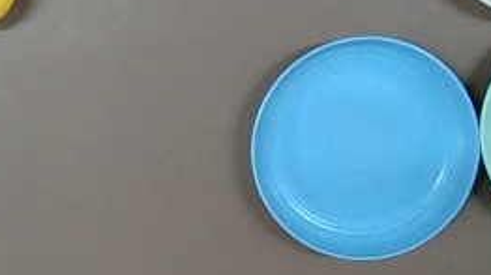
[request] the blue plate @ 364,146 how wide
Tell me briefly.
[reply] 19.7 cm wide.
